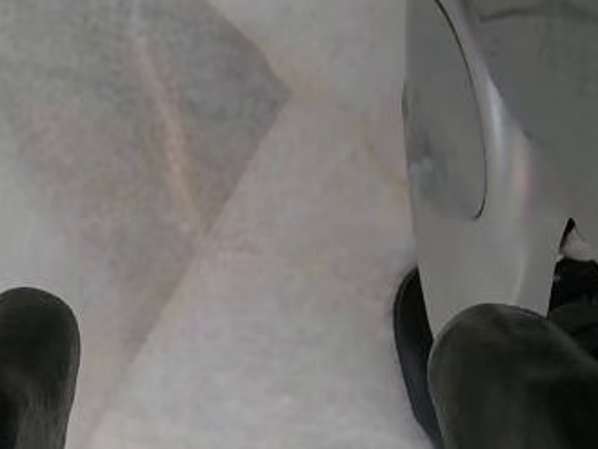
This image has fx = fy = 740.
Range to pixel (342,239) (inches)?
20.4 in or so.
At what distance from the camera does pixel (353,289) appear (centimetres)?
Approximately 51.7 cm.
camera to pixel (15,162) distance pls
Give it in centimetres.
Around 52.2 cm.
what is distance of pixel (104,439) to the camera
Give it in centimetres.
Close to 51.4 cm.
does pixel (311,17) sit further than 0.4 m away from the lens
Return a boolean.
True
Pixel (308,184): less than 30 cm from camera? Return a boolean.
False
